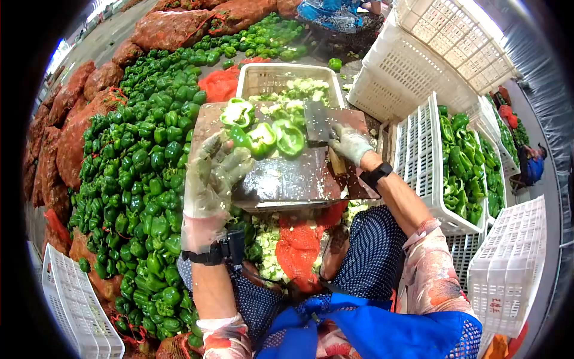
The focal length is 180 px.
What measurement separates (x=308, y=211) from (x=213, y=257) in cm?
49.2

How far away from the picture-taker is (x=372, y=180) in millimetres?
352

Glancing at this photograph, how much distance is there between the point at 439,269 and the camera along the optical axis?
0.190 metres

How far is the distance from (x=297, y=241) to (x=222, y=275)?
0.392 m

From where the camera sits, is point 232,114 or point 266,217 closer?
point 232,114

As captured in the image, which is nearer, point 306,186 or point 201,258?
point 201,258

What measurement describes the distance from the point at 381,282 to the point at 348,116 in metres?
0.483

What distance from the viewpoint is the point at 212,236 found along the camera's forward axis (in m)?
0.244

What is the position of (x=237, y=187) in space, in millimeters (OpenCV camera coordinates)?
(-160, 5, 431)

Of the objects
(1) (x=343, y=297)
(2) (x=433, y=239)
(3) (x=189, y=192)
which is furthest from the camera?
(1) (x=343, y=297)

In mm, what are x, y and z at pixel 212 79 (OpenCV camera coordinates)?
(-435, -507, 699)

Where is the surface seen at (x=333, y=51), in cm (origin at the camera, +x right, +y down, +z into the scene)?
(23.9, -104.6, 114.8)

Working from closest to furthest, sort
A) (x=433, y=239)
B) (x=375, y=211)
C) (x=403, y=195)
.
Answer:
(x=433, y=239) → (x=403, y=195) → (x=375, y=211)

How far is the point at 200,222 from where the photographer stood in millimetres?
226

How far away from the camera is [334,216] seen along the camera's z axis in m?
0.728

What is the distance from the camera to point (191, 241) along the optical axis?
222 millimetres

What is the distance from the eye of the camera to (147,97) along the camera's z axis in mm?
669

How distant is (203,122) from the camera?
0.453 metres

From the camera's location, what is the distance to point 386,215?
38.5 cm

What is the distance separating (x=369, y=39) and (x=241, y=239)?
152.1 cm

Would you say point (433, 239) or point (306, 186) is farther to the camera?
point (306, 186)

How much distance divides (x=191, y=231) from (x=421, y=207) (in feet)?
1.247

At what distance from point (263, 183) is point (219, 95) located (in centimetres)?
52.8
